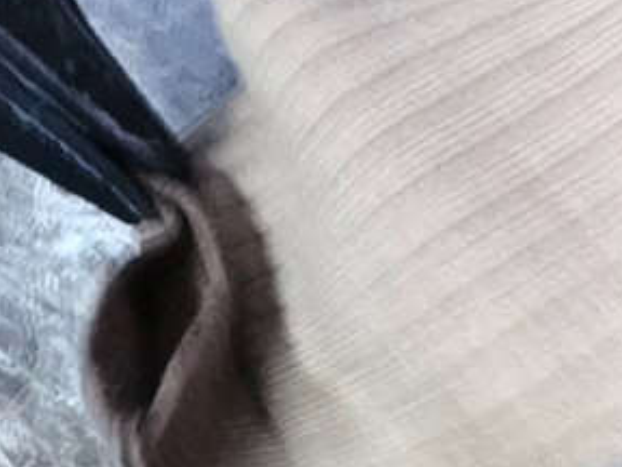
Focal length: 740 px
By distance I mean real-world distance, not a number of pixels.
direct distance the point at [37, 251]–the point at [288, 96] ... 8.9 cm.
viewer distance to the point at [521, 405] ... 8.1 cm.
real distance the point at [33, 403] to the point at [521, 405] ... 11.3 cm.
